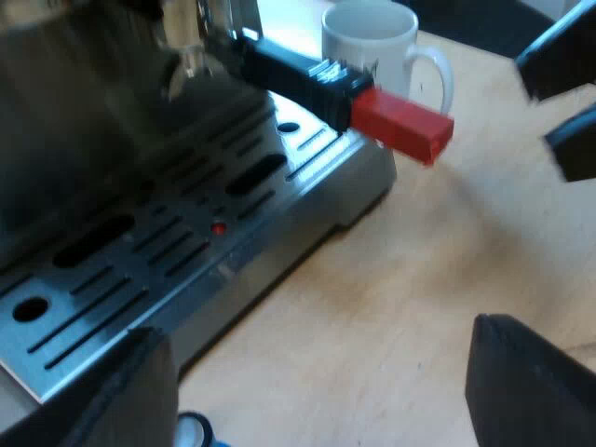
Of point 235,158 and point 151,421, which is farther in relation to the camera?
point 235,158

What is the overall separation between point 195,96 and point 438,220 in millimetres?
210

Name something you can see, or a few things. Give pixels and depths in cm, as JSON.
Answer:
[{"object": "metal holder", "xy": [298, 73], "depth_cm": 28.5}, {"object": "steel espresso machine", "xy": [186, 242], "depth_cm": 35.1}, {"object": "white mug", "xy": [377, 42], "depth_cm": 45.2}, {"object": "pale wooden worktop", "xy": [447, 279], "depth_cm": 40.1}]

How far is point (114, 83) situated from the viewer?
364 mm

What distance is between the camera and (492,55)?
0.63 metres

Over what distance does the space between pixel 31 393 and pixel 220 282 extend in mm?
112

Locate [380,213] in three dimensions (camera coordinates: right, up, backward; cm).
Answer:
(6.0, 1.9, -45.2)

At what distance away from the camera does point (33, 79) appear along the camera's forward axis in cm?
32.1

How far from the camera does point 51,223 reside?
0.36 m

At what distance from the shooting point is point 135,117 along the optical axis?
15.35 inches

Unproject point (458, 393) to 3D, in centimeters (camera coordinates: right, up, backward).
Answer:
(9.1, -9.3, -33.9)

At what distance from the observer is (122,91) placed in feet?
1.22

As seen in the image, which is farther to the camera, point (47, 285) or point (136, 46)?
point (136, 46)

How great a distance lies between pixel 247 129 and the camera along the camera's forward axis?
435 mm

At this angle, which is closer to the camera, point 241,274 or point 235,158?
point 241,274

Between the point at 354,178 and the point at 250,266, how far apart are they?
11.1 cm

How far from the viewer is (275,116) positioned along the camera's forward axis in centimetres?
44.7

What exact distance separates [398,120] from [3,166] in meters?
0.23
